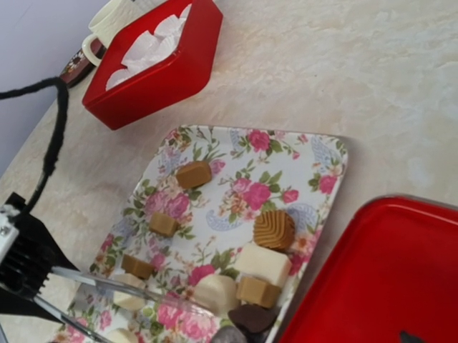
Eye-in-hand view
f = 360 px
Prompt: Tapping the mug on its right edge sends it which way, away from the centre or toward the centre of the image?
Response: away from the centre

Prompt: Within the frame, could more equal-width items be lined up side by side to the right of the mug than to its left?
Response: yes

